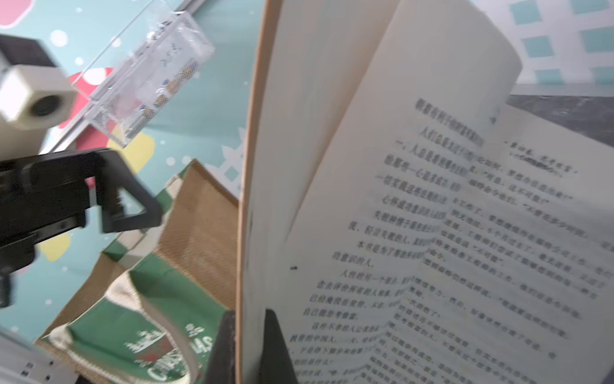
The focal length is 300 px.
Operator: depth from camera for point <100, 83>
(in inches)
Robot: approx. 21.3in
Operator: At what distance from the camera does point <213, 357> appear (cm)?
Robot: approx. 7.7cm
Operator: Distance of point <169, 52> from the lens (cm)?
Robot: approx. 49.2cm
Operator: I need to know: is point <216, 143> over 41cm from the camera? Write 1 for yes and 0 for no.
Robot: 1
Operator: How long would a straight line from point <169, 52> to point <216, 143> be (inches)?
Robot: approx. 9.9in
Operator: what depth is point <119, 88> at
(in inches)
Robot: approx. 18.0in
